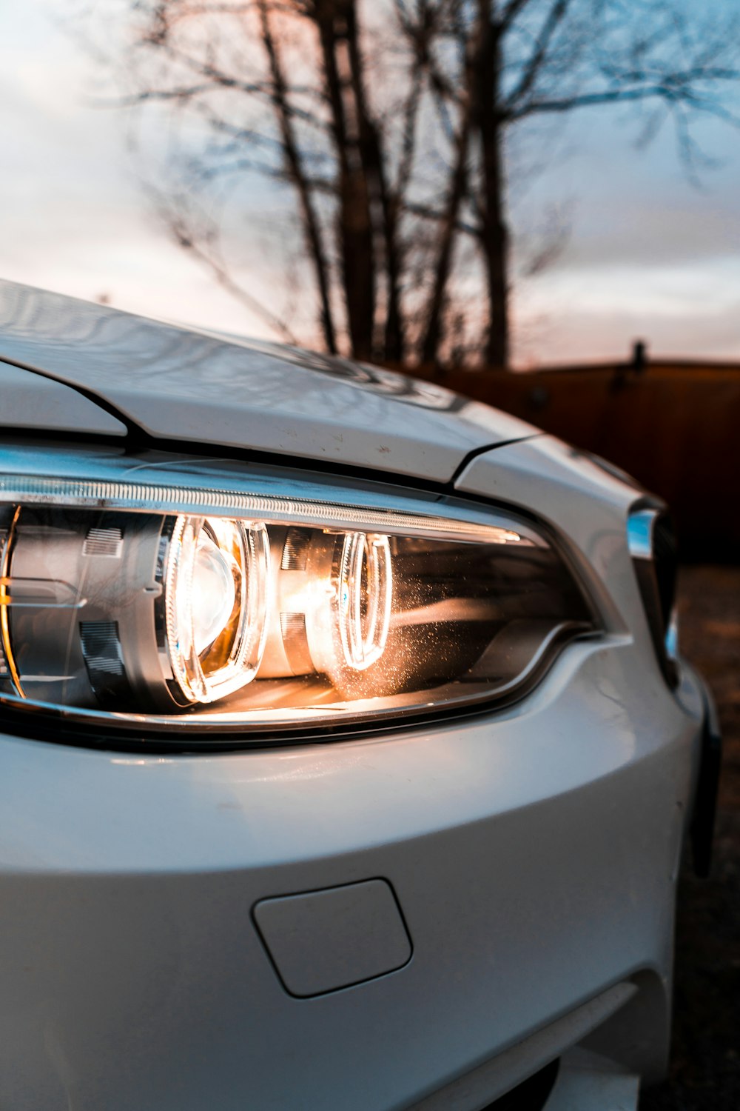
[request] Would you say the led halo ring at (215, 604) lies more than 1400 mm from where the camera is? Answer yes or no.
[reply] No
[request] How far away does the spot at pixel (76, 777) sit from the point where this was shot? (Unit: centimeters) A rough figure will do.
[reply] 57 cm
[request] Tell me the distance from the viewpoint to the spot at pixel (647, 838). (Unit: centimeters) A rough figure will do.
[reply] 64 cm
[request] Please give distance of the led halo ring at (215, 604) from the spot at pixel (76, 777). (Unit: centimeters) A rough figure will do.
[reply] 11 cm
